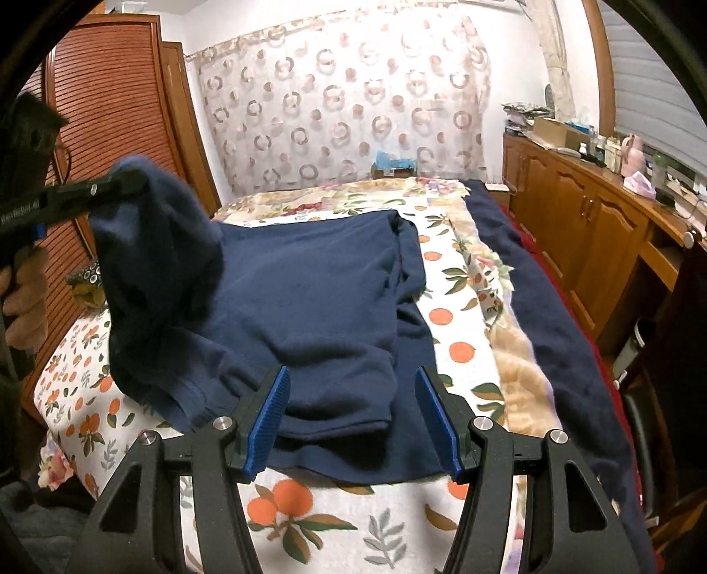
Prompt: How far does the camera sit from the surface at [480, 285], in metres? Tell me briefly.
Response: In camera coordinates, the surface at [480, 285] has a depth of 0.53 m.

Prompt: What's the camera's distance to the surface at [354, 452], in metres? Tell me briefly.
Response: The camera is separated from the surface at [354, 452] by 0.14 m.

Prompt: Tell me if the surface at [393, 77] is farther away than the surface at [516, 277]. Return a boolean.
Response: True

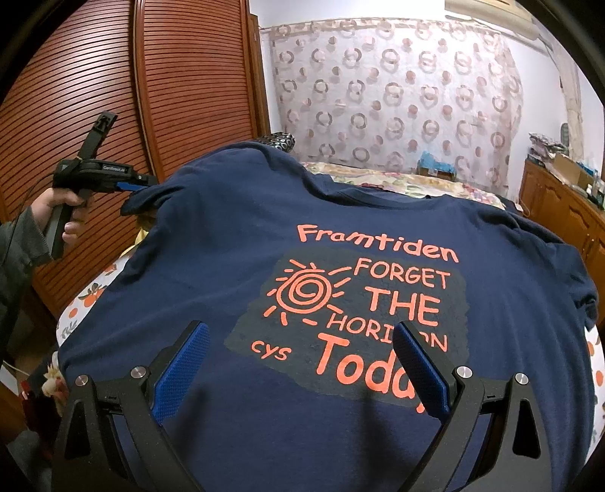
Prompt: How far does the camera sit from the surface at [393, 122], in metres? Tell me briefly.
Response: In camera coordinates, the surface at [393, 122] has a depth of 1.64 m.

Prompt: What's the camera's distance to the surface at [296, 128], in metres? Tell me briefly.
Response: The camera is separated from the surface at [296, 128] by 2.07 m.

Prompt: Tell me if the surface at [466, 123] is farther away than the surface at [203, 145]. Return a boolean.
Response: True

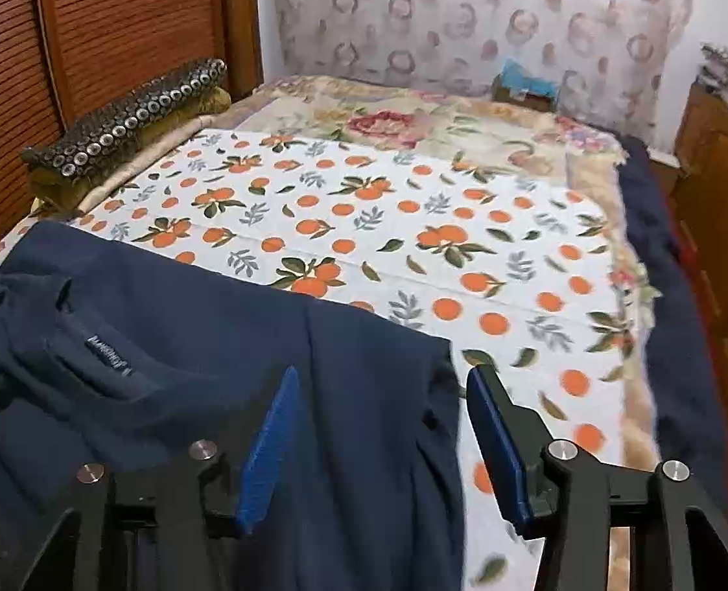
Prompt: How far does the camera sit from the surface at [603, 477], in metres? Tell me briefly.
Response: In camera coordinates, the surface at [603, 477] has a depth of 0.06 m.

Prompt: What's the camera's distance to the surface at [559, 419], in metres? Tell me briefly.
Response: The camera is separated from the surface at [559, 419] by 0.21 m.

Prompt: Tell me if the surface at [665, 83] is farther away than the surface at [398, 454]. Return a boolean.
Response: True

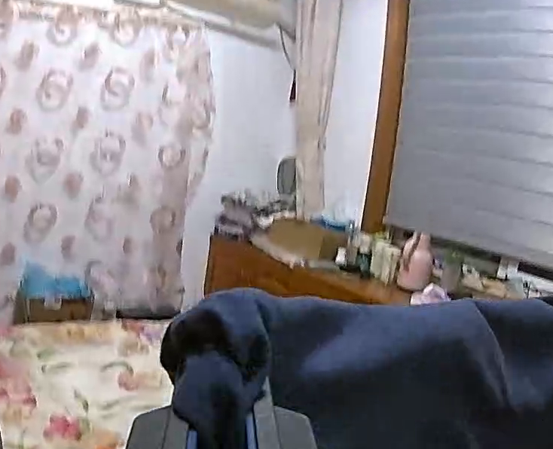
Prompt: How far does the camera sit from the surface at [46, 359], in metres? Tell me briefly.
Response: In camera coordinates, the surface at [46, 359] has a depth of 1.20 m.

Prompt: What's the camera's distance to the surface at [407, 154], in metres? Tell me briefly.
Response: The camera is separated from the surface at [407, 154] by 2.20 m.

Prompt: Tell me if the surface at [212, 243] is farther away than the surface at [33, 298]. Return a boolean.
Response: True

